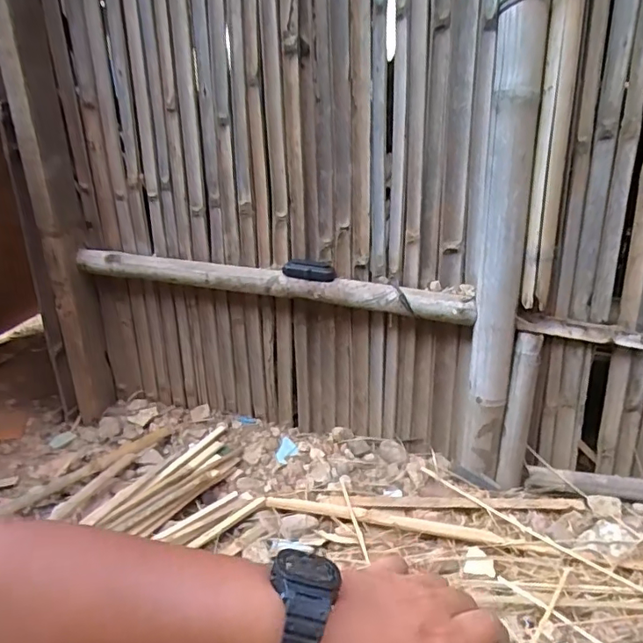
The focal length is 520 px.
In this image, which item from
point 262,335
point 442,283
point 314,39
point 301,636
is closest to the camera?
point 301,636

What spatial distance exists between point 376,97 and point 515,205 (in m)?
0.332

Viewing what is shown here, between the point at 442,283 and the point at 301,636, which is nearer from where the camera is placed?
the point at 301,636

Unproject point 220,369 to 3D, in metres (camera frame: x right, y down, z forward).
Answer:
(-0.249, 0.119, 1.297)

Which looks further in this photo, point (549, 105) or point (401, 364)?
point (401, 364)

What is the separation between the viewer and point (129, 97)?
3.592ft

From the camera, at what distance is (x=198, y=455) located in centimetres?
118.5

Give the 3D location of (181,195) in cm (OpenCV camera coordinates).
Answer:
(-30.3, -27.3, 113.8)

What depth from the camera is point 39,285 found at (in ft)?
4.073

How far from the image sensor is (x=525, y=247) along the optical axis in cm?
94.8

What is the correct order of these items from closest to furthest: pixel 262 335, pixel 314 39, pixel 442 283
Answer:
pixel 314 39 → pixel 442 283 → pixel 262 335

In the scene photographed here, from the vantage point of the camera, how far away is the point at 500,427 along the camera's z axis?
1071mm

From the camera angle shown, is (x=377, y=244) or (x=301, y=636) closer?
(x=301, y=636)

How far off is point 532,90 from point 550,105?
0.038 metres

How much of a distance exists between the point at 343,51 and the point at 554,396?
2.572 feet

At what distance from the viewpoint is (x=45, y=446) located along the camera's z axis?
1276 mm

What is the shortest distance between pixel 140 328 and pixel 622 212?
1069mm

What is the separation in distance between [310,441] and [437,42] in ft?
2.840

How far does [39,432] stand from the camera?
4.344ft

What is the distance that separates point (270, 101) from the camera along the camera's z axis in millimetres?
1060

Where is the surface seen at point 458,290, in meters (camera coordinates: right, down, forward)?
(0.275, -0.063, 1.053)

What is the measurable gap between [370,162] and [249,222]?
285mm

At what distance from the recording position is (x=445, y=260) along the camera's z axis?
41.48 inches
